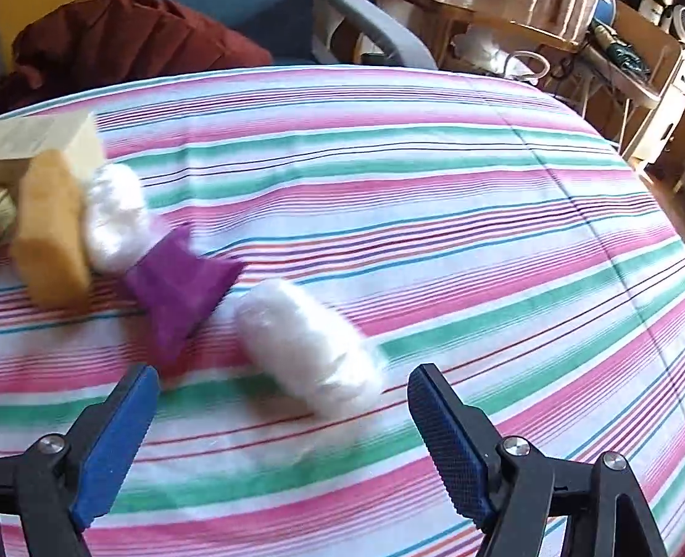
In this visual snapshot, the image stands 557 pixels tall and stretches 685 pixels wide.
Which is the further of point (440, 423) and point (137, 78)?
point (137, 78)

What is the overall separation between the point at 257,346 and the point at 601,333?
23.7 centimetres

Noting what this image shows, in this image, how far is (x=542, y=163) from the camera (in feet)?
1.110

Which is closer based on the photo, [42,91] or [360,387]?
[360,387]

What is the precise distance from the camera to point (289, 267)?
0.212 metres

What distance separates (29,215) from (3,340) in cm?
8.3

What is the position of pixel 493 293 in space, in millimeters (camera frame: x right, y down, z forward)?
(97, 10, 230)

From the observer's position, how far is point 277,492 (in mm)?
143

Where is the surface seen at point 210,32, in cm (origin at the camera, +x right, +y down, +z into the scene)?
(-16.8, -33.7, 41.6)

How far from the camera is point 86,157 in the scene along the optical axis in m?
0.196

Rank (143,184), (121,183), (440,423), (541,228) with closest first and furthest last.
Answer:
(440,423), (121,183), (143,184), (541,228)

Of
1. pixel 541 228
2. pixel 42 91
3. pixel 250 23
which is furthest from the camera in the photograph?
pixel 250 23

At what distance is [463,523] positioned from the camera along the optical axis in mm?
146

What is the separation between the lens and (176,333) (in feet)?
0.515

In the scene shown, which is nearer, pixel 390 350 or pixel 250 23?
pixel 390 350

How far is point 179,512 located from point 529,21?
1.200 meters

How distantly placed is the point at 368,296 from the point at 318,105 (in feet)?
0.643

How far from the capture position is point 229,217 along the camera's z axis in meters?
0.225

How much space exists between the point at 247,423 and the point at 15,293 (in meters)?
0.161

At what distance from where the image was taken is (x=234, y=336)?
182 millimetres

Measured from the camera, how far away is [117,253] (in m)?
0.175

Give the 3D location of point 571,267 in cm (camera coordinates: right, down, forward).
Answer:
(18.1, -0.6, 25.9)

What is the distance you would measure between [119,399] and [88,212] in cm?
13.1
